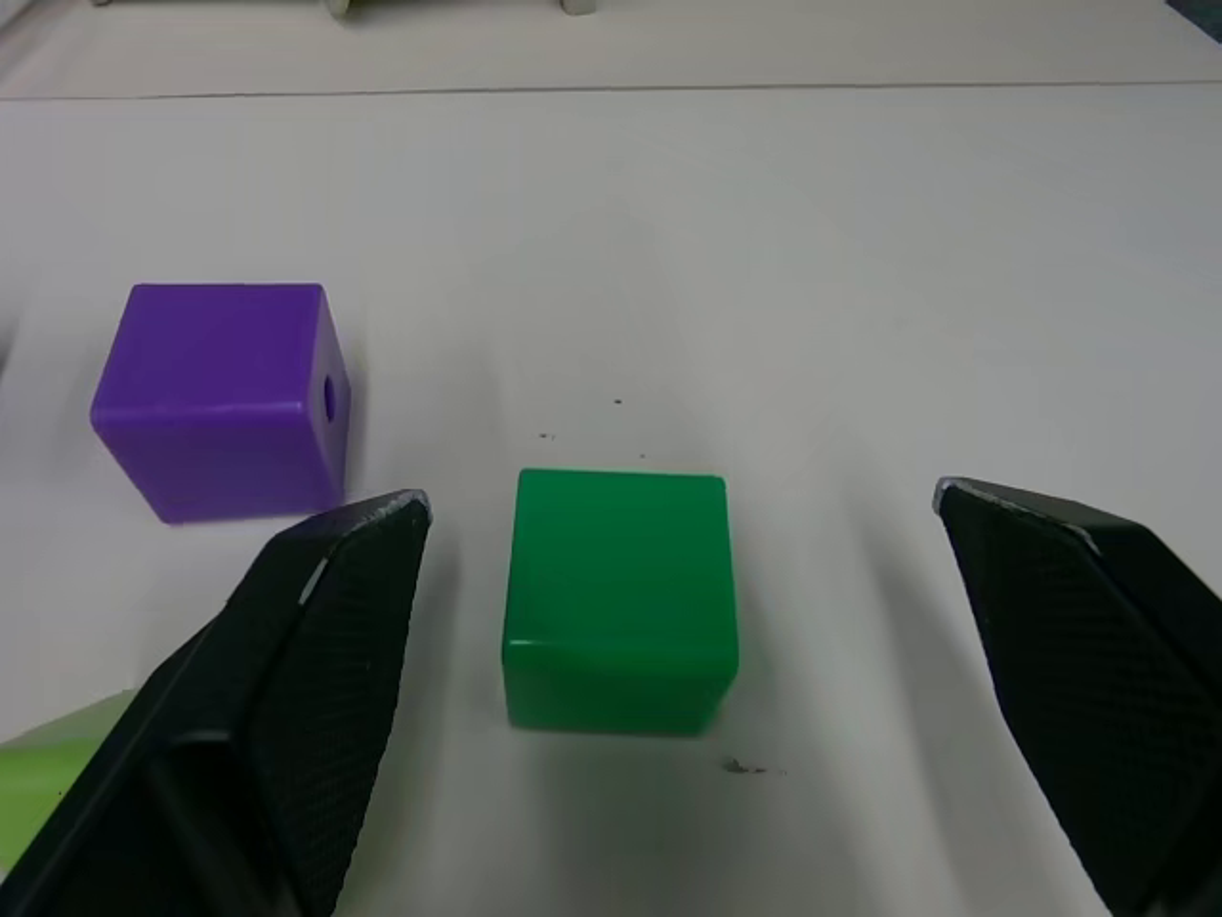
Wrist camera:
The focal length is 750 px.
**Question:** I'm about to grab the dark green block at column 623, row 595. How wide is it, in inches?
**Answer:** 1.2 inches

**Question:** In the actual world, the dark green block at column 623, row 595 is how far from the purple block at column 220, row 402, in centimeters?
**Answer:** 6.8 centimeters

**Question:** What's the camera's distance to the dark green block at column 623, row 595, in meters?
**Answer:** 0.099 meters

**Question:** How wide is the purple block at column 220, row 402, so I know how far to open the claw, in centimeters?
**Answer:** 4.1 centimeters

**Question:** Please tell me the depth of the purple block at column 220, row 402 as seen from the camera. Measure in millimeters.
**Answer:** 113 millimeters

